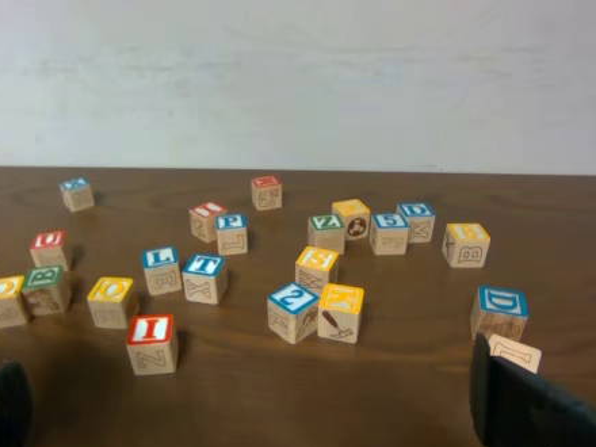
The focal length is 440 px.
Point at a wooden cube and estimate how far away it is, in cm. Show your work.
Pixel: (151, 344)
Opposite edges: (153, 314), (153, 374)
Span in the image = 374 − 314 = 60 px
True span ≈ 4.2 cm
Depth = focal length × true span / span in the image = 440 × 4.2 / 60 = 30.8 cm
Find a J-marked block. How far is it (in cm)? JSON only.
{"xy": [500, 312], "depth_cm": 31.6}
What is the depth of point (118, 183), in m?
0.608
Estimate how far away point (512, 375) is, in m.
0.083
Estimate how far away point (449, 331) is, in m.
0.338
